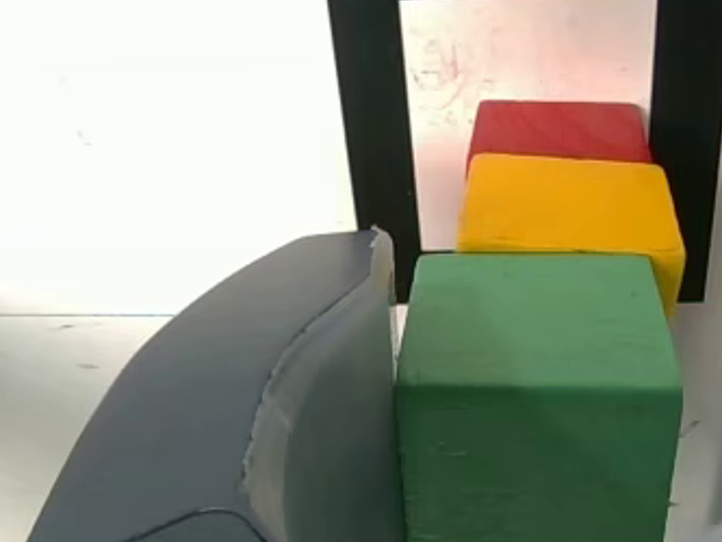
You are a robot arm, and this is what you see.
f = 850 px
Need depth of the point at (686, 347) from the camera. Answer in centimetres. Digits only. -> 24.4
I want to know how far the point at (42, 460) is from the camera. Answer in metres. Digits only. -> 0.318
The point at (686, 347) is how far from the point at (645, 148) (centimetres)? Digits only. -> 7.4
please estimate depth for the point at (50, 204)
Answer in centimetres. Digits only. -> 26.0
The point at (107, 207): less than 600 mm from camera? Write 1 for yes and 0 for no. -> 1
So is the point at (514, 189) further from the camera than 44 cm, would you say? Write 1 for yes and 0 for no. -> 0
